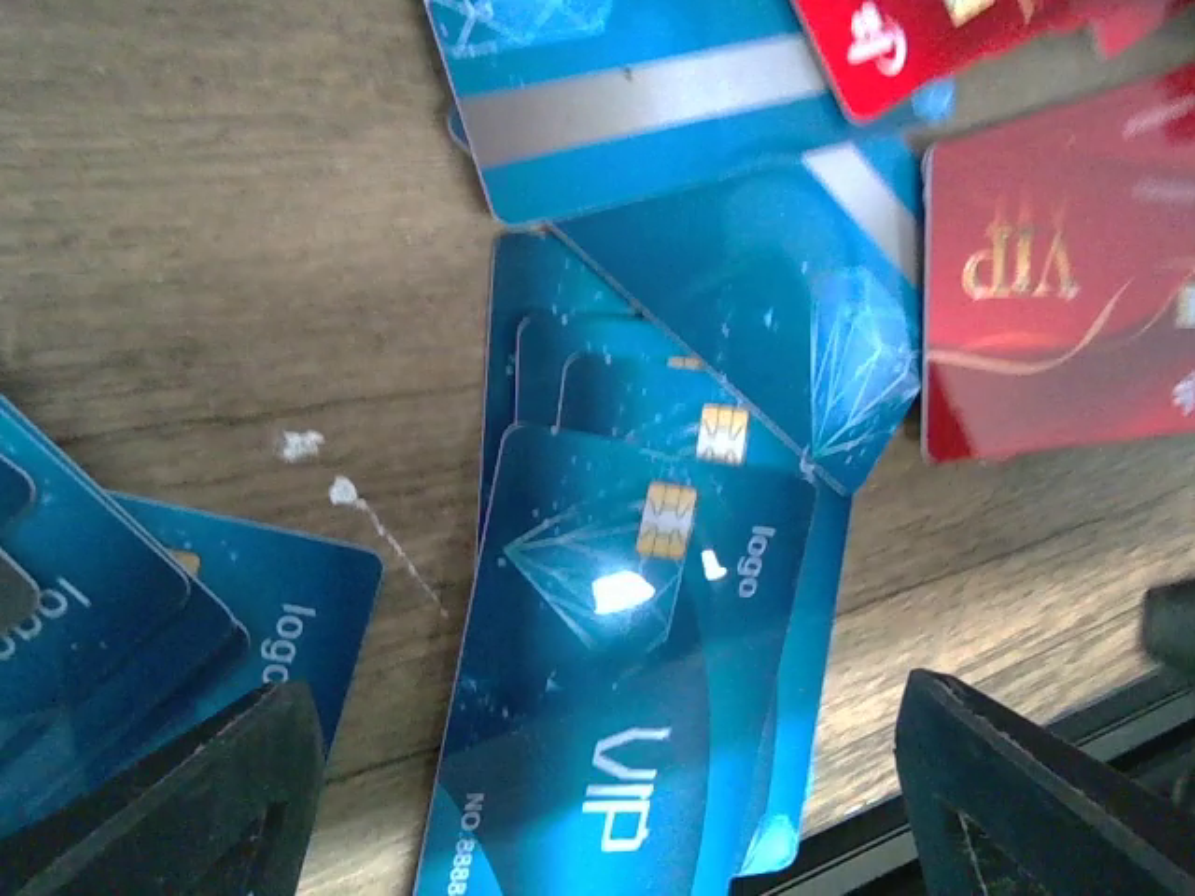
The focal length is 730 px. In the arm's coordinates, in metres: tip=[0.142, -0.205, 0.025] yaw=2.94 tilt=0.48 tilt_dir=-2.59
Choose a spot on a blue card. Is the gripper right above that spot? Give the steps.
Blue card: pixel (611, 717)
Going straight down, the gripper lands at: (571, 674)
Gap right in the picture ≈ 0.006 m
Gap up in the picture ≈ -0.008 m
Picture right, in the arm's axes = (cos(yaw), sin(yaw)) = (cos(2.94), sin(2.94)) = (-0.980, 0.200)
Picture up, in the arm's axes = (-sin(yaw), cos(yaw)) = (-0.200, -0.980)
Move = gap right × picture right + gap up × picture up = 0.006 × (-0.980, 0.200) + (-0.008) × (-0.200, -0.980) = (-0.004, 0.009) m
Target = tip + move = (0.142, -0.205) + (-0.004, 0.009) = (0.138, -0.196) m
Distance to move = √((-0.004)² + 0.009²) = 0.010 m
Lined up (within 0.02 m)? 0.010 < 0.02, so yes
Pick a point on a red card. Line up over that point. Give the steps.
Red card: pixel (1059, 210)
Going straight down, the gripper lands at: (571, 674)
Gap right in the picture ≈ 0.095 m
Gap up in the picture ≈ 0.074 m
Picture right, in the arm's axes = (cos(yaw), sin(yaw)) = (cos(2.94), sin(2.94)) = (-0.980, 0.200)
Picture up, in the arm's axes = (-sin(yaw), cos(yaw)) = (-0.200, -0.980)
Move = gap right × picture right + gap up × picture up = 0.095 × (-0.980, 0.200) + 0.074 × (-0.200, -0.980) = (-0.108, -0.054) m
Target = tip + move = (0.142, -0.205) + (-0.108, -0.054) = (0.034, -0.259) m
Distance to move = √((-0.108)² + (-0.054)²) = 0.121 m
Already lined up (within 0.02 m)? 0.121 ≥ 0.02, so no
